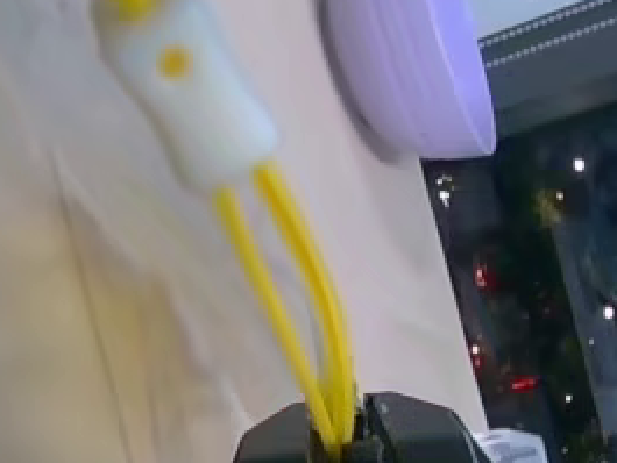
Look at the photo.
The spot at x=145, y=429 appears at a camera distance of 185 mm.
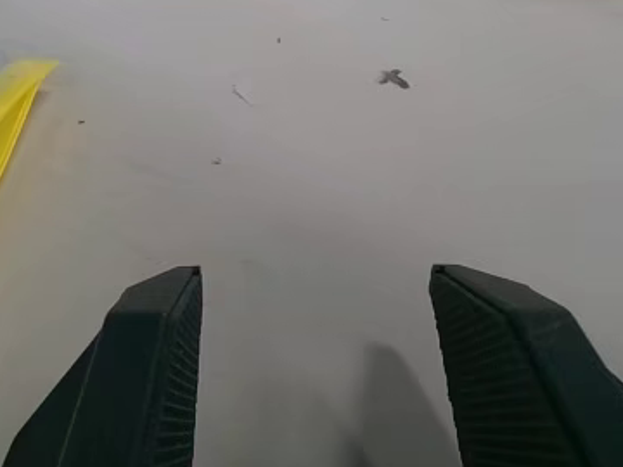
The spot at x=312, y=445 appears at a camera distance of 100 mm.
